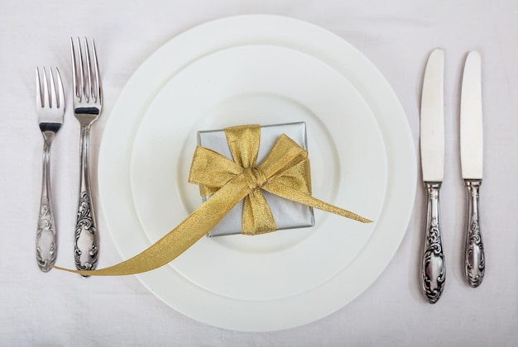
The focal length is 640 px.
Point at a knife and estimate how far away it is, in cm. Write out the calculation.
Pixel: (433, 173)
Endpoints: (433, 301), (435, 49)
Size in pixels = sqrt((435 - 433)^2 + (301 - 49)^2) = 252 px
Actual size ≈ 24.3 cm
Depth = focal length * actual size / size in pixels = 640 * 24.3 / 252 = 61.7 cm
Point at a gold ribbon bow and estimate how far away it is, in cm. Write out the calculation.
Pixel: (229, 192)
Endpoints: (63, 269), (306, 153)
Size in pixels = sqrt((306 - 63)^2 + (269 - 153)^2) = 269 px
Actual size ≈ 23.4 cm
Depth = focal length * actual size / size in pixels = 640 * 23.4 / 269 = 55.7 cm
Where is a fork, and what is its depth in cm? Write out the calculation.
Pixel: (85, 120)
Endpoints: (85, 39), (85, 268)
Size in pixels = 268 - 39 = 229 px
Actual size ≈ 21.8 cm
Depth = focal length * actual size / size in pixels = 640 * 21.8 / 229 = 60.9 cm
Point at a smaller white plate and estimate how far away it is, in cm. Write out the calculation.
Pixel: (262, 102)
Endpoints: (200, 60), (324, 281)
Size in pixels = sqrt((324 - 200)^2 + (281 - 60)^2) = 253 px
Actual size ≈ 23.6 cm
Depth = focal length * actual size / size in pixels = 640 * 23.6 / 253 = 59.7 cm
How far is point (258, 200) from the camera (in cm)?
56.7
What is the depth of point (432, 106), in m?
0.618
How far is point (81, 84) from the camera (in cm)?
61.2
